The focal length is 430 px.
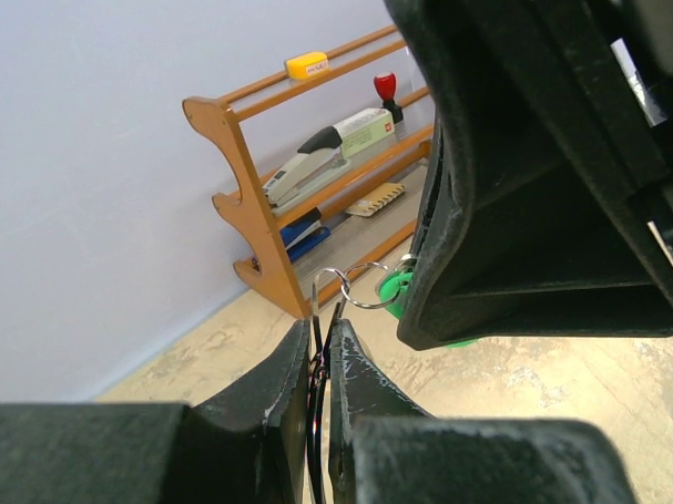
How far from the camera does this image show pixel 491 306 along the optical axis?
0.123 m

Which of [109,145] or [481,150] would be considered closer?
[481,150]

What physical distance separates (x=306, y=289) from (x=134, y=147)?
12.14 inches

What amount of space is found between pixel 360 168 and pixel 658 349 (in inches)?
15.80

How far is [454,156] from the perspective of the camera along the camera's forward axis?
7.1cm

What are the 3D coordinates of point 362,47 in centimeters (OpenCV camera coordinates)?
(3.7, -29.3, 61.7)

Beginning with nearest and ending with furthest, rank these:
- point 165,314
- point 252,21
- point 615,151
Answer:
point 615,151, point 252,21, point 165,314

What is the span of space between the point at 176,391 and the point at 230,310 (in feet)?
0.490

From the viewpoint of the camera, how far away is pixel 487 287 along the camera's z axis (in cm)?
11.0

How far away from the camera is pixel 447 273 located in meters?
0.108

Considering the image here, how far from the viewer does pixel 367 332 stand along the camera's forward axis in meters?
0.556

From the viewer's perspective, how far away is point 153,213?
615 millimetres

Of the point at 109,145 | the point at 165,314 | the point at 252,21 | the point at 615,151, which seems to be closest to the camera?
the point at 615,151

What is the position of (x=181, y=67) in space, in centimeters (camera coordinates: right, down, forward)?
(-20.8, -24.8, 58.2)

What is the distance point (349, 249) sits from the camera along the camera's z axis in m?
0.716

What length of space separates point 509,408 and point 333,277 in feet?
1.063

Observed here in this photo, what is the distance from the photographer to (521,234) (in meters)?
0.097

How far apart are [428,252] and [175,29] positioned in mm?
589

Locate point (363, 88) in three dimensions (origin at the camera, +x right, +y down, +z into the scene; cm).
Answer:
(4.9, -29.7, 78.2)

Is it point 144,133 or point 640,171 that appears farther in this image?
point 144,133

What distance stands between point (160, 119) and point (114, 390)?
1.239ft

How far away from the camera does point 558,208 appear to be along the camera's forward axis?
0.090 m
